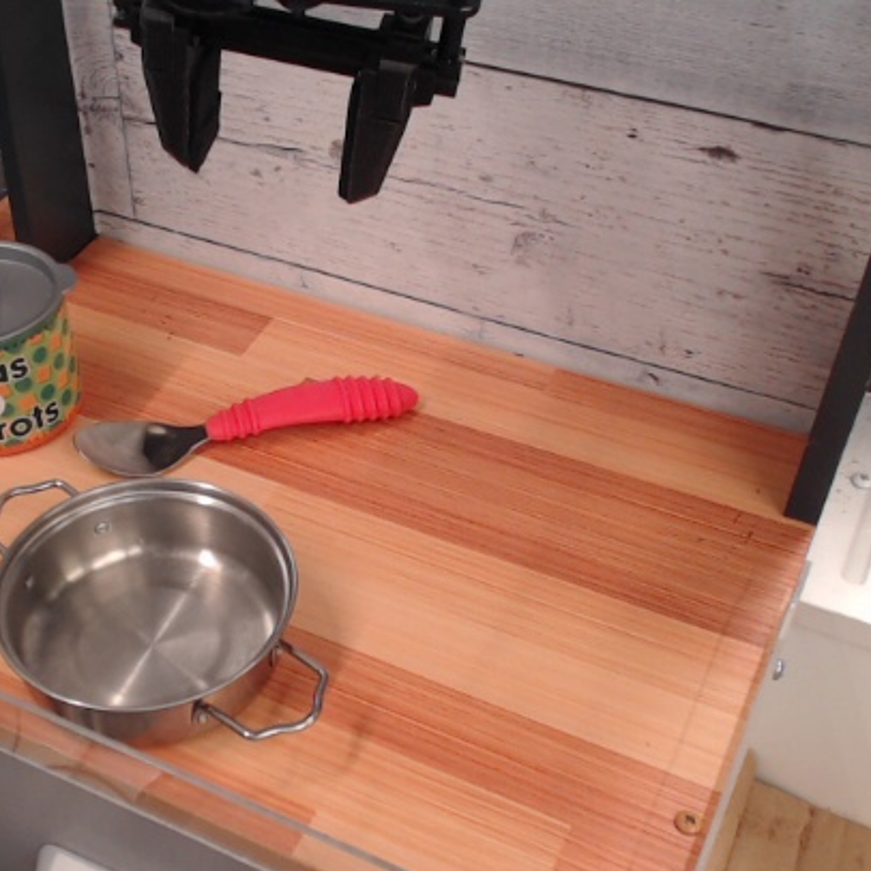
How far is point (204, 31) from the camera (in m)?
0.370
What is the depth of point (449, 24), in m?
0.352
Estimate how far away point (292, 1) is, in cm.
34.6
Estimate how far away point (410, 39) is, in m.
0.356
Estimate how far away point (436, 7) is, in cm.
34.5
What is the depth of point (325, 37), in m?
0.364
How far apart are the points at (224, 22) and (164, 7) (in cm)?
1.7
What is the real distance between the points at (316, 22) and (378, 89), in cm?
2.8
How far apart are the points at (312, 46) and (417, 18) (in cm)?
3.0
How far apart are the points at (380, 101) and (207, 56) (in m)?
0.060
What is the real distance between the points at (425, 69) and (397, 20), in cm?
1.5
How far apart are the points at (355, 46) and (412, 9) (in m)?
0.023
